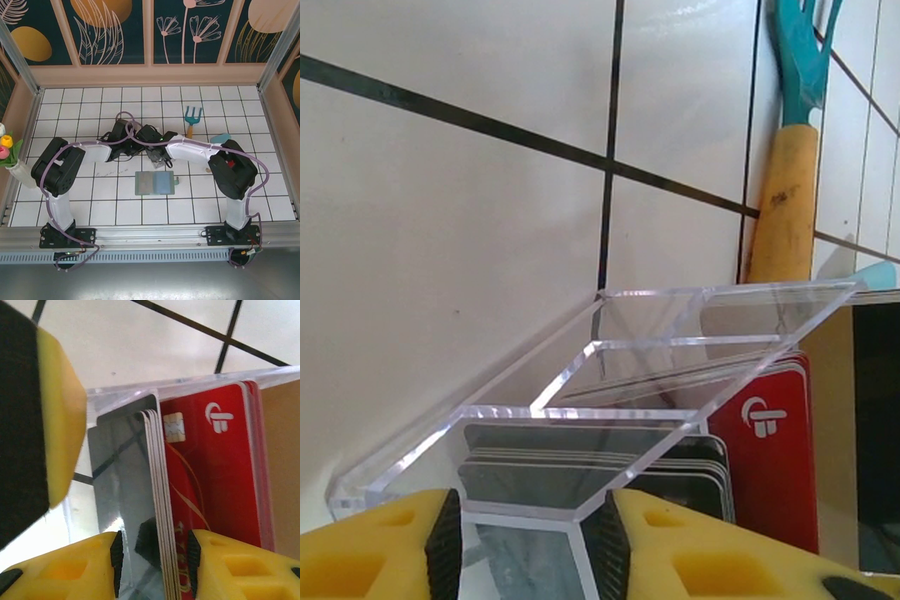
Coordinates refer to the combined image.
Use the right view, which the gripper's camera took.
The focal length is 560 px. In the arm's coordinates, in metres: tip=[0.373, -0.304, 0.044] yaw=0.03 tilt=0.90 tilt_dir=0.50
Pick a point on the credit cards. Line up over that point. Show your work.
Credit cards: pixel (580, 465)
Going straight down, the gripper lands at: (528, 515)
Error right in the image ≈ 0.014 m
Error up in the image ≈ 0.006 m
Image right, in the arm's axes = (cos(yaw), sin(yaw)) = (cos(0.03), sin(0.03)) = (1.000, 0.030)
Image up, in the arm's axes = (-sin(yaw), cos(yaw)) = (-0.030, 1.000)
Move = error right × image right + error up × image up = 0.014 × (1.000, 0.030) + 0.006 × (-0.030, 1.000) = (0.014, 0.006) m
New position = tip + move = (0.373, -0.304) + (0.014, 0.006) = (0.387, -0.298) m
Length of the move = √(0.014² + 0.006²) = 0.015 m
Lined up before moving (within 0.02 m)? 0.015 < 0.02, so yes
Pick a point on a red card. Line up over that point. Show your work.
Red card: pixel (770, 443)
Going straight down, the gripper lands at: (528, 515)
Error right in the image ≈ 0.054 m
Error up in the image ≈ 0.004 m
Image right, in the arm's axes = (cos(yaw), sin(yaw)) = (cos(0.03), sin(0.03)) = (1.000, 0.030)
Image up, in the arm's axes = (-sin(yaw), cos(yaw)) = (-0.030, 1.000)
Move = error right × image right + error up × image up = 0.054 × (1.000, 0.030) + 0.004 × (-0.030, 1.000) = (0.054, 0.006) m
New position = tip + move = (0.373, -0.304) + (0.054, 0.006) = (0.427, -0.298) m
Length of the move = √(0.054² + 0.006²) = 0.054 m
Lined up before moving (within 0.02 m)? 0.054 ≥ 0.02, so no
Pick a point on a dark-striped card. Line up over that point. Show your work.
Dark-striped card: pixel (890, 422)
Going straight down, the gripper lands at: (528, 515)
Error right in the image ≈ 0.094 m
Error up in the image ≈ 0.002 m
Image right, in the arm's axes = (cos(yaw), sin(yaw)) = (cos(0.03), sin(0.03)) = (1.000, 0.030)
Image up, in the arm's axes = (-sin(yaw), cos(yaw)) = (-0.030, 1.000)
Move = error right × image right + error up × image up = 0.094 × (1.000, 0.030) + 0.002 × (-0.030, 1.000) = (0.094, 0.005) m
New position = tip + move = (0.373, -0.304) + (0.094, 0.005) = (0.467, -0.299) m
Length of the move = √(0.094² + 0.005²) = 0.094 m
Lined up before moving (within 0.02 m)? 0.094 ≥ 0.02, so no
